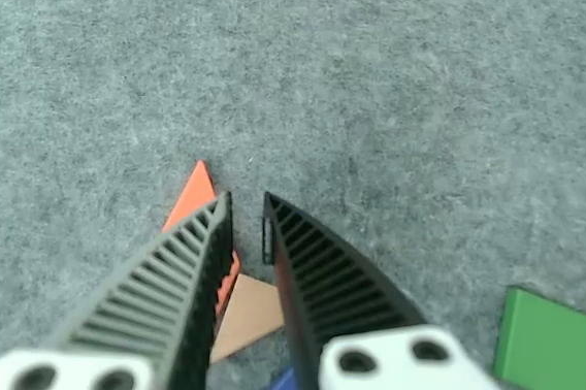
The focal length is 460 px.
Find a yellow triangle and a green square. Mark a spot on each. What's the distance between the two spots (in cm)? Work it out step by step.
Yellow triangle: pixel (253, 313), depth ≈ 17.5 cm
Green square: pixel (549, 340), depth ≈ 18.2 cm
Offset in the image plane ≈ 11.6 cm
Depth offset = 18.2 − 17.5 = 0.7 cm
Straight-line distance = √(offset in the image plane² + depth offset²) = √(11.6² + 0.7²) = 11.6 cm
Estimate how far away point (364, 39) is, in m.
0.24
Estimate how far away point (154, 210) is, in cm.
19.6
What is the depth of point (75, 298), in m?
0.18
